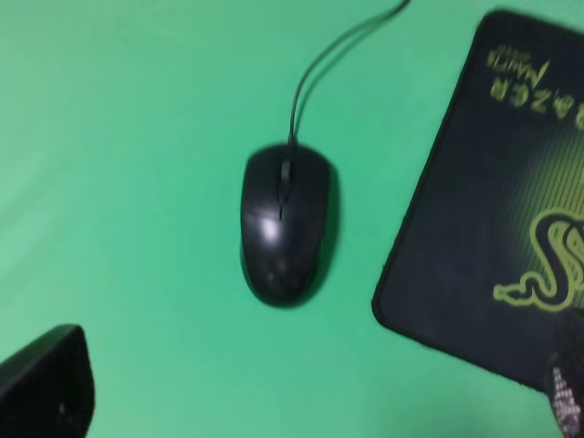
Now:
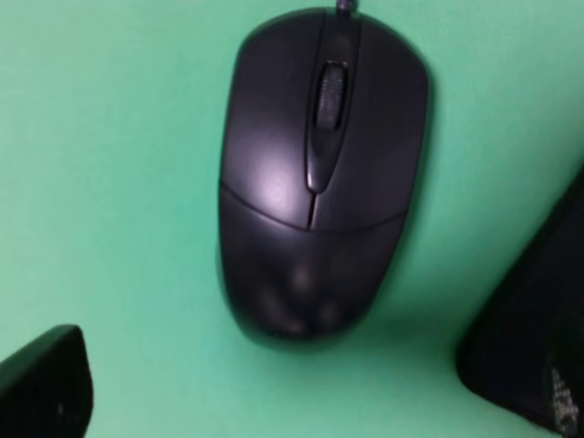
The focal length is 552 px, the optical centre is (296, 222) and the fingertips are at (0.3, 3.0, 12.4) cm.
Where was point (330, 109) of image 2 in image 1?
[286, 174]
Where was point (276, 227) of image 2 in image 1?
[266, 221]
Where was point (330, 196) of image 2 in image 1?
[289, 207]
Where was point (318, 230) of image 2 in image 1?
[285, 220]
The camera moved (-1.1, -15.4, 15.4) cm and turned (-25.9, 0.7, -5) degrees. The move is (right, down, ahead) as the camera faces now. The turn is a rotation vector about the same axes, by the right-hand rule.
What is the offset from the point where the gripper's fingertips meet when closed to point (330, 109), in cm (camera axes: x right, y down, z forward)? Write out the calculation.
In image 1: (286, 174)
Lens distortion: small
With the camera's turn undone = (286, 174) rotated by (25.9, -0.7, 5) degrees = (294, -109)
Disparity in y = -109 - 109 = -218 px
Pixels from centre = -109 - 222 = -331 px
Depth = (focal length * move down - pixels from centre * move ahead) / disparity = (552 * (-15.4) - (-331) * 15.4) / (-218) = (-8500.8 - (-5097.4)) / (-218) = -3403.4 / (-218) = 15.6 cm
Right of the camera = (x - centre x) * depth / focal length = (330 - 296) * 15.6 / 552 = 1.0 cm
Down from the camera = (y - centre y) * depth / focal length = (109 - 222) * 15.6 / 552 = -3.2 cm
Offset = (right, down, depth) - fingertips = (1.0, -3.2, 15.6) - (0.3, 3.0, 12.4) = (0.7, -6.2, 3.2) cm
Is that point where the fingertips would close? no
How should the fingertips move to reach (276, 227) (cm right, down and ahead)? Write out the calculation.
In image 1: (266, 221)
Lens distortion: small
With the camera's turn undone = (266, 221) rotated by (25.9, -0.7, 5) degrees = (267, -50)
Disparity in y = -50 - 227 = -277 px
Pixels from centre = -50 - 222 = -272 px
Depth = (focal length * move down - pixels from centre * move ahead) / disparity = (552 * (-15.4) - (-272) * 15.4) / (-277) = (-8500.8 - (-4188.8)) / (-277) = -4312 / (-277) = 15.6 cm
Right of the camera = (x - centre x) * depth / focal length = (276 - 296) * 15.6 / 552 = -0.6 cm
Down from the camera = (y - centre y) * depth / focal length = (227 - 222) * 15.6 / 552 = 0.1 cm
Offset = (right, down, depth) - fingertips = (-0.6, 0.1, 15.6) - (0.3, 3.0, 12.4) = (-0.9, -2.9, 3.2) cm
Is that point where the fingertips would close? no
